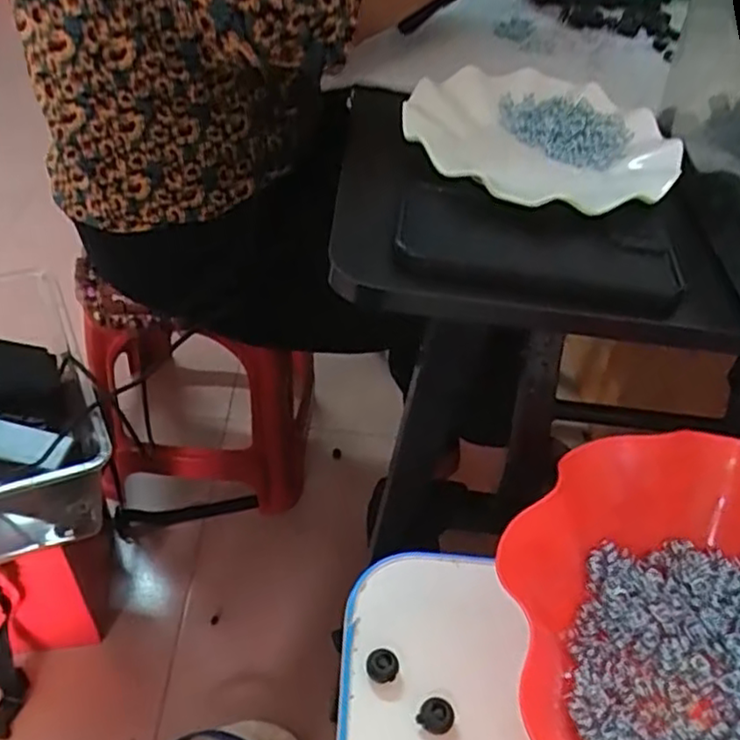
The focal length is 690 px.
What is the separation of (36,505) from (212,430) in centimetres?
55.4

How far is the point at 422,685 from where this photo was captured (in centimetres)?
32.8

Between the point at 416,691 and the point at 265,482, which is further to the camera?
the point at 265,482

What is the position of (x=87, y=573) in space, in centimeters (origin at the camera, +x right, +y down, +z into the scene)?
(-45.8, 33.0, 107.2)

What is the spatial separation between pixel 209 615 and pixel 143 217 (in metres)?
0.605

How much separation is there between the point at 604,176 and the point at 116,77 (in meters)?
0.422

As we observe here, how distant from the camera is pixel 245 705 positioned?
91.4 cm

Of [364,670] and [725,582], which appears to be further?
[725,582]

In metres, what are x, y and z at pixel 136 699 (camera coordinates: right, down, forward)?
(-0.322, 0.454, 0.907)

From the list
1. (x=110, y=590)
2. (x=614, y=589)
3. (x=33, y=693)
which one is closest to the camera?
(x=614, y=589)

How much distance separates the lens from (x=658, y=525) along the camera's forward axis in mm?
384

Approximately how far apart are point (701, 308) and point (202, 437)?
0.975 meters

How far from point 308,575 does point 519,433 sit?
0.584 meters

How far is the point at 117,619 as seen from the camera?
984mm

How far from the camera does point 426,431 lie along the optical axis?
0.498 m

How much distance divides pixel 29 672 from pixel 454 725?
82.3 cm

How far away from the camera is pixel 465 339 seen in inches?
17.73

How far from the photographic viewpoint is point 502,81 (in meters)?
0.539

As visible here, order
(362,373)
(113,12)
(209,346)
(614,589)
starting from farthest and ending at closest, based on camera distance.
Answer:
(362,373), (209,346), (113,12), (614,589)

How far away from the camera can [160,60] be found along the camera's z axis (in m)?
0.604

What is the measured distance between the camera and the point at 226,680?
929 mm

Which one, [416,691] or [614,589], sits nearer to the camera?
[416,691]

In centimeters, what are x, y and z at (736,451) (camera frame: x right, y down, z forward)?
(19.6, 4.4, 37.7)
